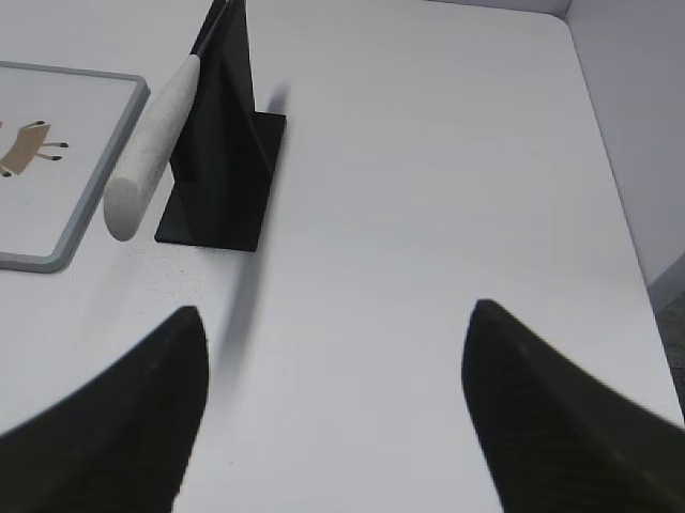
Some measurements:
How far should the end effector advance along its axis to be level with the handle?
Something like 0.164 metres.
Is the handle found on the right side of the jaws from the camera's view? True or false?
False
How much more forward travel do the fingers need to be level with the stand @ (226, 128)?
0.291 metres from the fingertips.
